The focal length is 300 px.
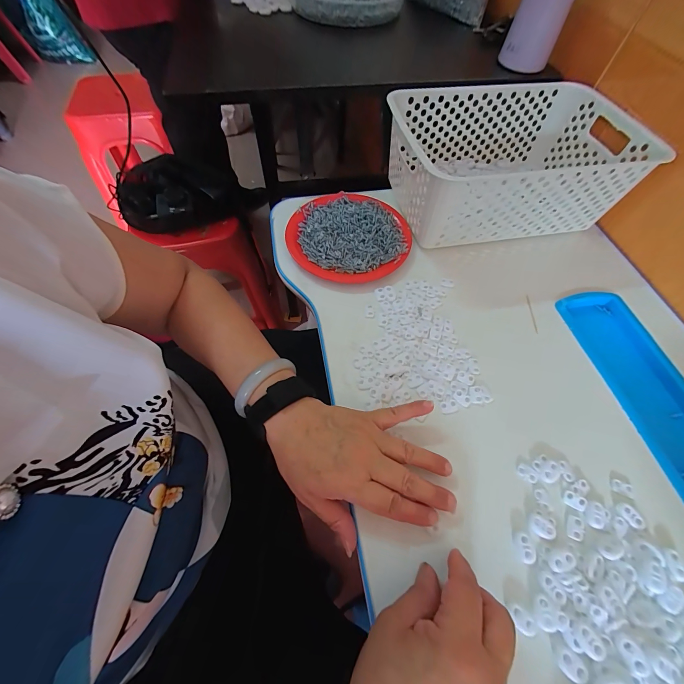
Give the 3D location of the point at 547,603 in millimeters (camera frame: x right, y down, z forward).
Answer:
(156, 198, 231)

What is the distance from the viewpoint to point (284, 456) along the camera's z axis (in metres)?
0.252

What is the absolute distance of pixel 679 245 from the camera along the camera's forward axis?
365 mm

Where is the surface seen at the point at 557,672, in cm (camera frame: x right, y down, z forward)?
(15.2, 23.3, 21.4)

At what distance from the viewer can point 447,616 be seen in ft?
0.596

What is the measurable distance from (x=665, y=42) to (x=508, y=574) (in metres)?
0.598

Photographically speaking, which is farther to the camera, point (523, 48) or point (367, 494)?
point (523, 48)

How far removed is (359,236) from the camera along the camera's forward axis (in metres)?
0.419

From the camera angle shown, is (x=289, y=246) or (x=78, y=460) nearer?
(x=78, y=460)

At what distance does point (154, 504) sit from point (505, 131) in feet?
2.143

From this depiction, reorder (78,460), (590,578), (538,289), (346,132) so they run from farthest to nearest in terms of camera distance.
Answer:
(346,132) → (538,289) → (590,578) → (78,460)

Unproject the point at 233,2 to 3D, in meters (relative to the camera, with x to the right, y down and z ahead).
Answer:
(-0.211, -0.659, 0.589)

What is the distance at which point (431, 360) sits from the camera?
33.4cm

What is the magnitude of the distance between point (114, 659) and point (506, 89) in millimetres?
763

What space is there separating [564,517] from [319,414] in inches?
9.09

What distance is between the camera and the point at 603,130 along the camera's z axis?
0.421 meters

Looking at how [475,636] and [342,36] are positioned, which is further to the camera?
[342,36]

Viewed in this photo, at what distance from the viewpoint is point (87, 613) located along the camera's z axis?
7.53 inches

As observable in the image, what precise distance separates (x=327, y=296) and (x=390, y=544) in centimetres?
26.6

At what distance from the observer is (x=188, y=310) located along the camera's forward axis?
0.308 metres

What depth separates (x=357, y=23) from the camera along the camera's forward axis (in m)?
0.539

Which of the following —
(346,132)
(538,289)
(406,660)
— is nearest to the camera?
(406,660)

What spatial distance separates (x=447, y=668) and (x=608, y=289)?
0.443m
